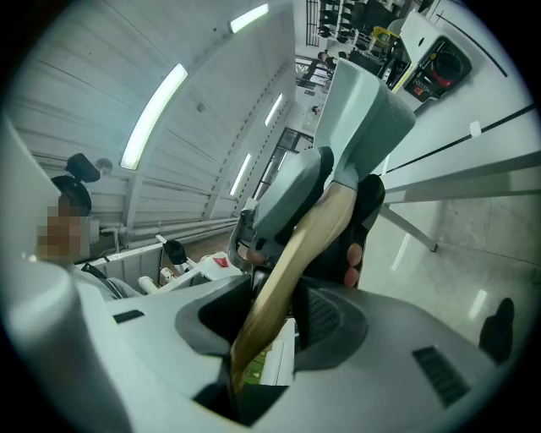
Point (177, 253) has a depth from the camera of 0.9 metres.
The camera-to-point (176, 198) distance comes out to 1.9 metres.
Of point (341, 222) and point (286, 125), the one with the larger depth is point (286, 125).
